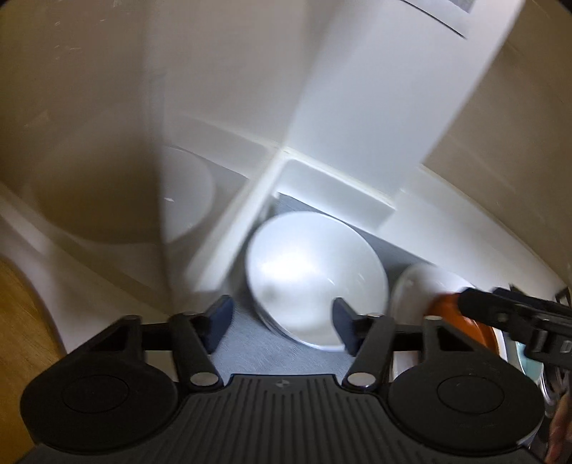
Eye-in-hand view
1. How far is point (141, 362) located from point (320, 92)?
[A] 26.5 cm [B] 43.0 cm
[A] 26.5 cm
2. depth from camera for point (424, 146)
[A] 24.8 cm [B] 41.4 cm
[A] 24.8 cm
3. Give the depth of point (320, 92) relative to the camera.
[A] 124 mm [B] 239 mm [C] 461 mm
[B] 239 mm
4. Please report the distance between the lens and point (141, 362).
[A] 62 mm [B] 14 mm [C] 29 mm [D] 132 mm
[A] 62 mm
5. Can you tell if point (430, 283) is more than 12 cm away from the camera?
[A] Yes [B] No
[A] Yes
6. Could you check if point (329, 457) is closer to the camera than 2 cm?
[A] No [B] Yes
[A] No
